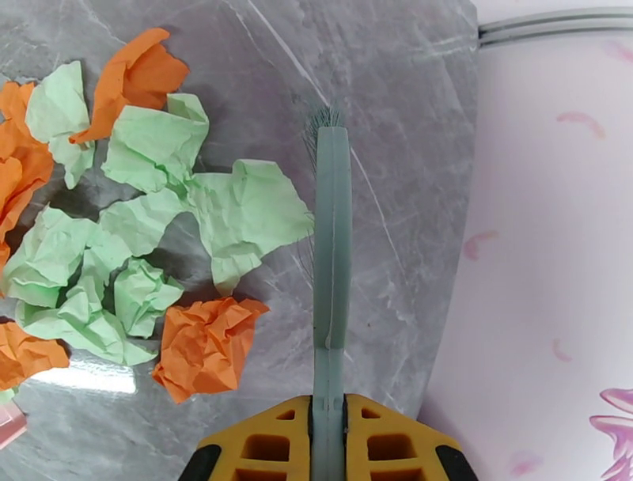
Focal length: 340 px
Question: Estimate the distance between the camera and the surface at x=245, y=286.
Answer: 23.5 cm.

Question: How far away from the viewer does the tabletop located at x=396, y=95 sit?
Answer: 29.5 cm.

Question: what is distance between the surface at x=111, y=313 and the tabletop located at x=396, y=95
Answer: 30.1 cm.

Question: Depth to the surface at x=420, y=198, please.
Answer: 33.1 cm.

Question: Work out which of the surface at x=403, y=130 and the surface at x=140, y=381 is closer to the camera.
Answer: The surface at x=140, y=381.

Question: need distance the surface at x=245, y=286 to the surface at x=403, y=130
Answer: 20.5 cm.

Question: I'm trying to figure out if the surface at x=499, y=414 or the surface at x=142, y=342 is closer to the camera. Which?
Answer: The surface at x=142, y=342.

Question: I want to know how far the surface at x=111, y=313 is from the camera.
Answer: 17.0 cm.

